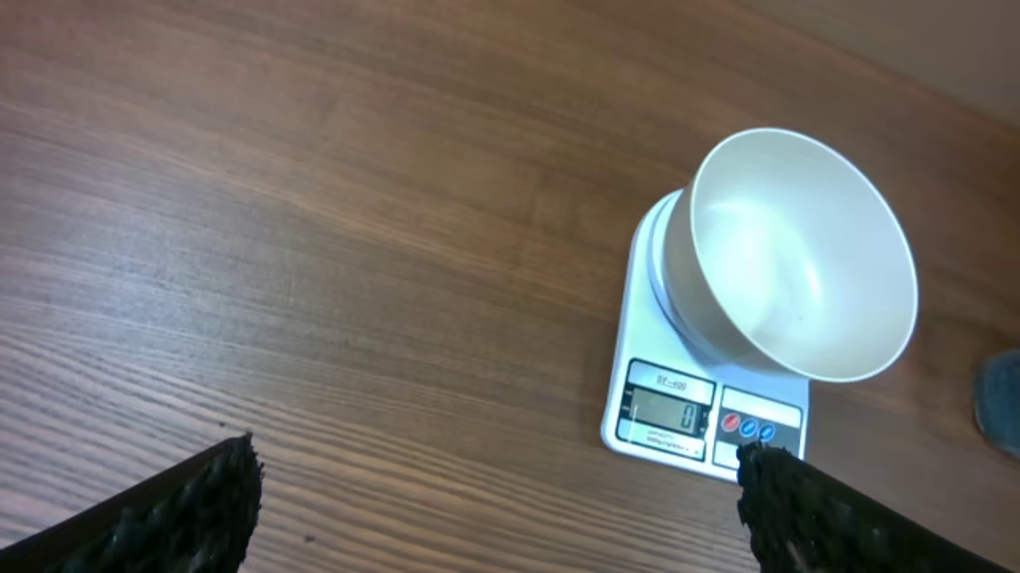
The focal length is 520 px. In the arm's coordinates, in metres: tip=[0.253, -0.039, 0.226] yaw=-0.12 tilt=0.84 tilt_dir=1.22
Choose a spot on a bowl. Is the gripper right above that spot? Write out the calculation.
Bowl: at (797, 253)
Going straight down, the gripper lands at: (411, 473)
Offset right in the picture ≈ 0.273 m
Offset up in the picture ≈ 0.161 m
Picture right, in the arm's axes = (cos(yaw), sin(yaw)) = (cos(-0.12), sin(-0.12)) = (0.993, -0.120)
Picture up, in the arm's axes = (-sin(yaw), cos(yaw)) = (0.120, 0.993)
Move = offset right * picture right + offset up * picture up = 0.273 * (0.993, -0.120) + 0.161 * (0.120, 0.993) = (0.290, 0.127) m
New position = tip + move = (0.253, -0.039) + (0.290, 0.127) = (0.543, 0.088) m
Distance to move = sqrt(0.290^2 + 0.127^2) = 0.317 m
Lined up (within 0.02 m)? 0.317 >= 0.02, so no
